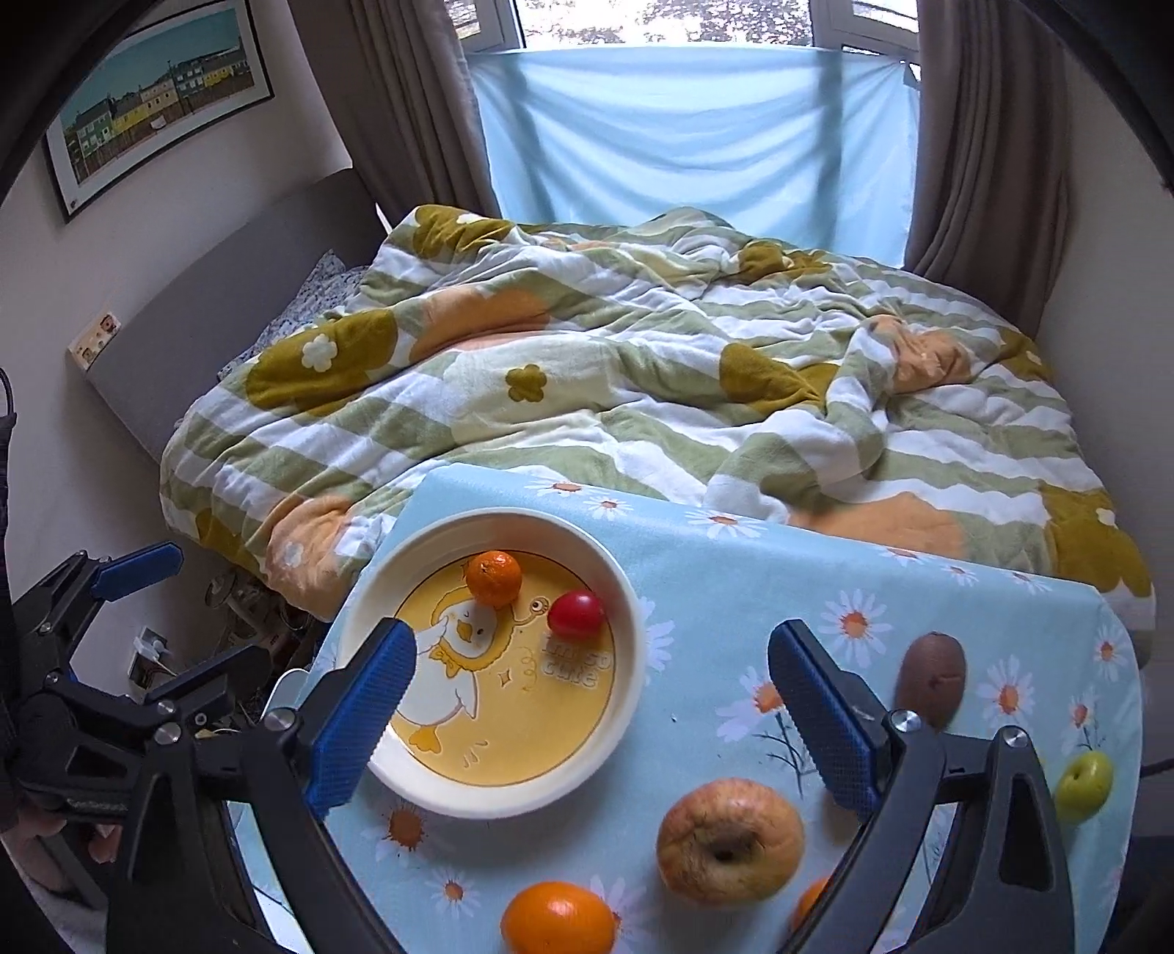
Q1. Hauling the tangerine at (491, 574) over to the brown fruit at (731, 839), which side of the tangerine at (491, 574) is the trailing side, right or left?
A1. Left.

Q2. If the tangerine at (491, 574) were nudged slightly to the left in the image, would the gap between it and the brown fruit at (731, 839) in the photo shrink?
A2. No.

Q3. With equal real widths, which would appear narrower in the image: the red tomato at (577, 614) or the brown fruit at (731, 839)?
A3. The red tomato.

